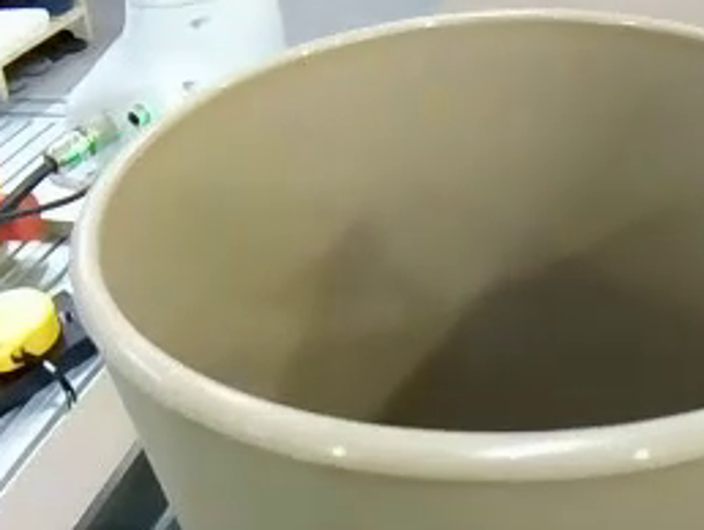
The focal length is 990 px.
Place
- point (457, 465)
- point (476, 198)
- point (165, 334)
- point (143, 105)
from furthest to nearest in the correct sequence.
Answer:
1. point (143, 105)
2. point (476, 198)
3. point (165, 334)
4. point (457, 465)

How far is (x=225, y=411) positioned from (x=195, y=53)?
24.95 inches

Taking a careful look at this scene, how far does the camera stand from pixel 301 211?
0.132 m

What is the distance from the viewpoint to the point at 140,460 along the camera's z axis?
0.285 metres

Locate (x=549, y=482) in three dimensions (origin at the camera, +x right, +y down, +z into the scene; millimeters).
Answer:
(13, 14, 62)

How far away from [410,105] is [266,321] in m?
0.035

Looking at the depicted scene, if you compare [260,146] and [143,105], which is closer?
[260,146]

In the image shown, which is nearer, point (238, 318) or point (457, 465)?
point (457, 465)

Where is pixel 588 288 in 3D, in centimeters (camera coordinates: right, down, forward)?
(3.5, 0.3, 14.4)

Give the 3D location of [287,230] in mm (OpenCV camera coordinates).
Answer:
(-9, -5, 131)

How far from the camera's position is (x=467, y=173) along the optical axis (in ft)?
0.456

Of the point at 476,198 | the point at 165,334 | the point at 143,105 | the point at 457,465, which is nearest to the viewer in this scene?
the point at 457,465

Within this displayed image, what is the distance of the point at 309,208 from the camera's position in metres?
0.133

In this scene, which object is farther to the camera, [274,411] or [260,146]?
[260,146]

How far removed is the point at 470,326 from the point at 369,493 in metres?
0.086

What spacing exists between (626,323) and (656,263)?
0.039 ft

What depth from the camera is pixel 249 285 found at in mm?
127

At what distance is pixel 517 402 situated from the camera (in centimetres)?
15.6

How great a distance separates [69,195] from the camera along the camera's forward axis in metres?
0.674

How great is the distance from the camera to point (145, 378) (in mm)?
76

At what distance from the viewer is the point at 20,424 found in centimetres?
55.4

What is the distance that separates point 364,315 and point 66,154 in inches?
23.54
